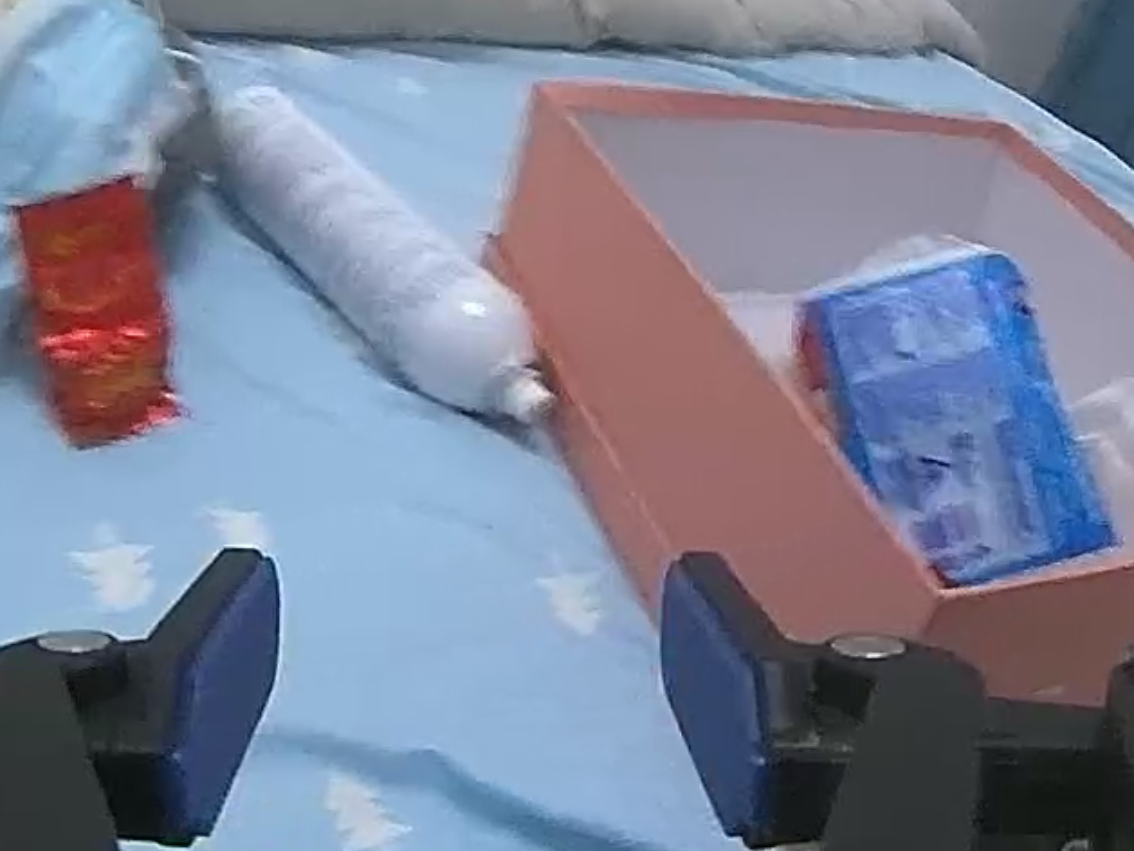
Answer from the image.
Q: If you reflected this image in a mirror held along its side edge, would the reflection show the red packet seen at (91, 247) to the right or left of the blue plastic tissue pack?
A: right
Q: Does moving the red packet seen at (91, 247) leftward, as the camera sees it, eat into the gap between it and the blue plastic tissue pack?
A: no
